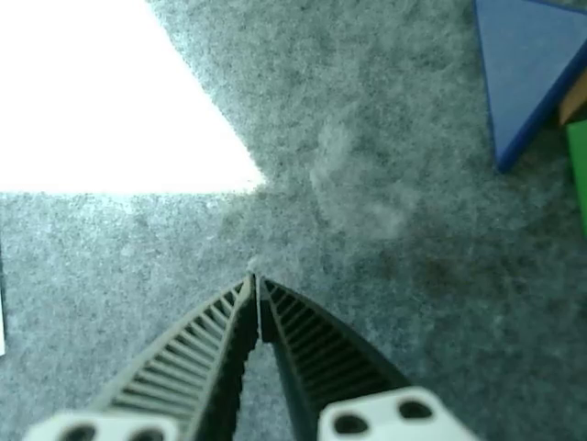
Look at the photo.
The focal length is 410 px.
Check whether the distance from the camera to the dark blue triangle at (527, 64) is below 6 inches. Yes or no?
Answer:
Yes
Which object lies further away from the lens, the surface at (35, 120) or the surface at (551, 214)?
Answer:
surface at (35, 120)
Estimate the true distance between the surface at (416, 35) and the surface at (27, 137). Give it in inches.
Answer:
7.2
